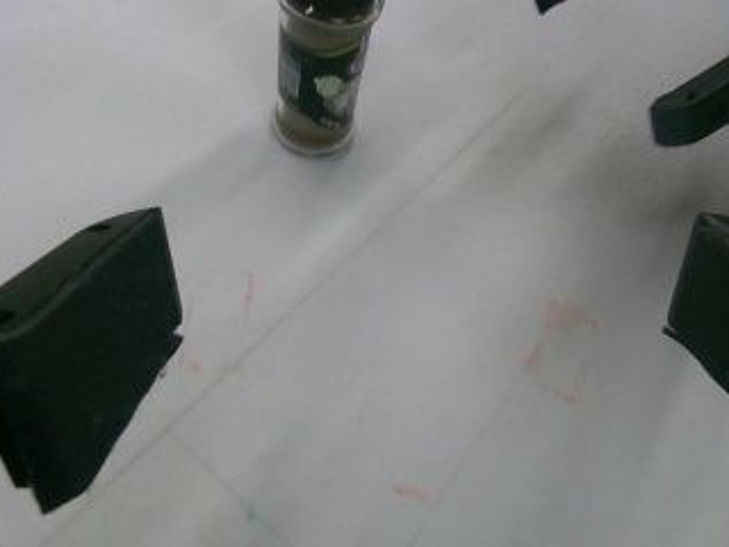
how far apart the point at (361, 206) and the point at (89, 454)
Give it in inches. 7.2
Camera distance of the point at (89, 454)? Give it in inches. 2.7
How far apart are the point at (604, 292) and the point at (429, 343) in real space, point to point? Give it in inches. 3.9
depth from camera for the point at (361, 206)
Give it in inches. 9.4
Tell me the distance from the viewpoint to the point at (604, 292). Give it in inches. 9.4
